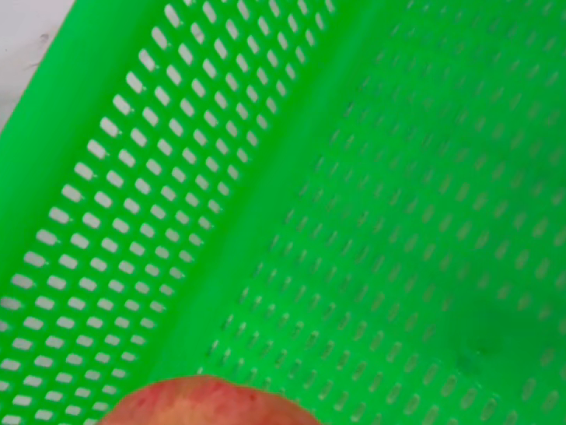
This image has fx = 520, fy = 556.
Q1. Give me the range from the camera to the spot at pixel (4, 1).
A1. approximately 30.6cm

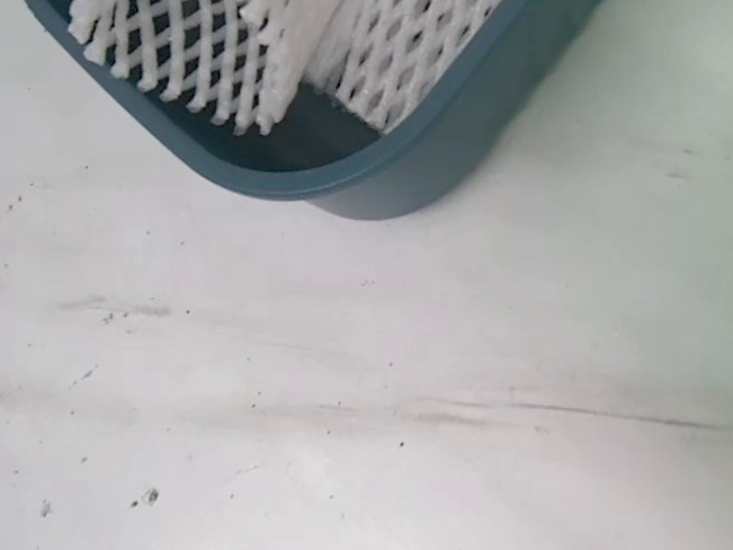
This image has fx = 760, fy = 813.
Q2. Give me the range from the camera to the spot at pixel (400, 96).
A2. approximately 21.6cm

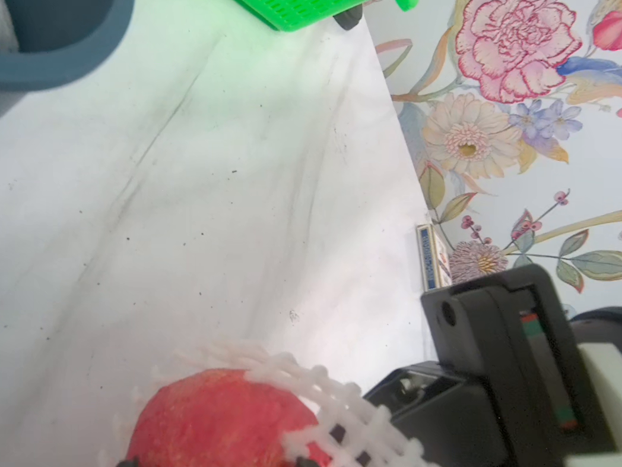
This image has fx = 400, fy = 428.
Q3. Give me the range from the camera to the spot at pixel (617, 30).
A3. approximately 61.2cm

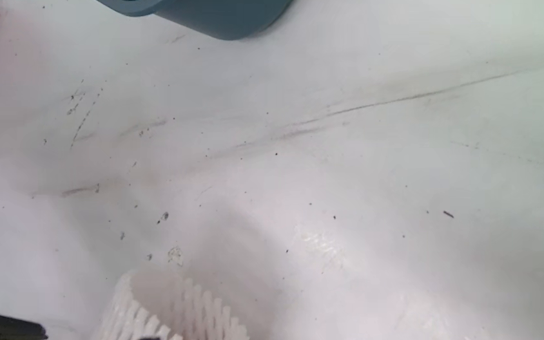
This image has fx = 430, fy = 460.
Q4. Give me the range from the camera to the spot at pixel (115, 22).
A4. approximately 35.2cm

